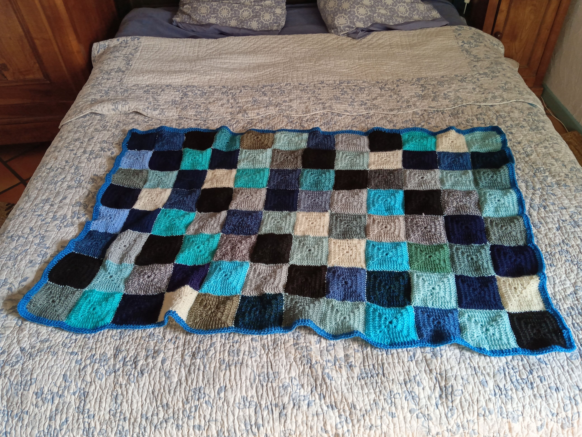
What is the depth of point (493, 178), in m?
1.356
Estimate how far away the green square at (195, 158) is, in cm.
155.6
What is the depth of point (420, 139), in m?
1.515
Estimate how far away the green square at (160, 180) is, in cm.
143.0
